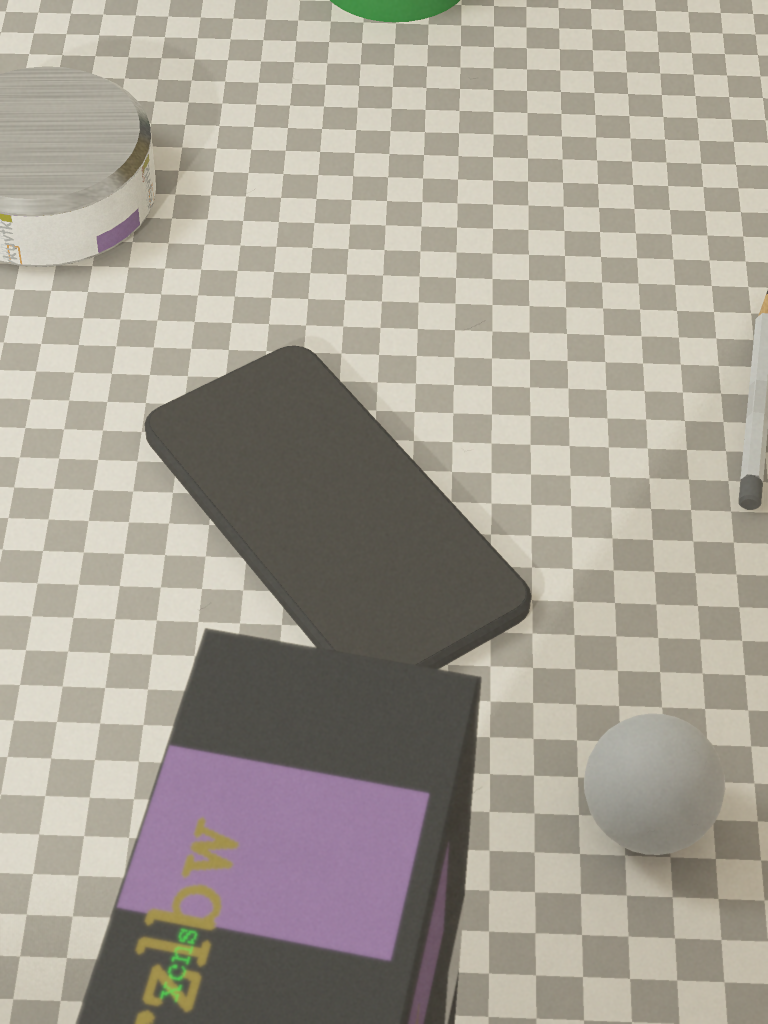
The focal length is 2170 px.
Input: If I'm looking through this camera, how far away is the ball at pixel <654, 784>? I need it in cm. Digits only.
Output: 64.2
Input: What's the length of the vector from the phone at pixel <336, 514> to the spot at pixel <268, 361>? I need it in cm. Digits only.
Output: 7.7
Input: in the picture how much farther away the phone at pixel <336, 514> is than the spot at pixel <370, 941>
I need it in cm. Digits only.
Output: 33.9
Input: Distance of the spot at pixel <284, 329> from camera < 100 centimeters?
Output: Yes.
